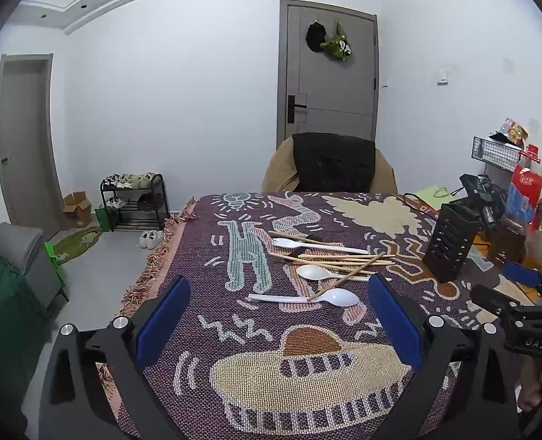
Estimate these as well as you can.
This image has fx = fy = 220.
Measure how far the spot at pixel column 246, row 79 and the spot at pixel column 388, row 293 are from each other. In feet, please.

around 5.9 feet

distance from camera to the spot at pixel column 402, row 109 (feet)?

around 4.1 feet

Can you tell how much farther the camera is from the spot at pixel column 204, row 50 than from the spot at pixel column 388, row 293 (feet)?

around 4.1 feet

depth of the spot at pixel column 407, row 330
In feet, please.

around 0.2 feet

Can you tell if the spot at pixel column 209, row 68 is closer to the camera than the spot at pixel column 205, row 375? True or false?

false

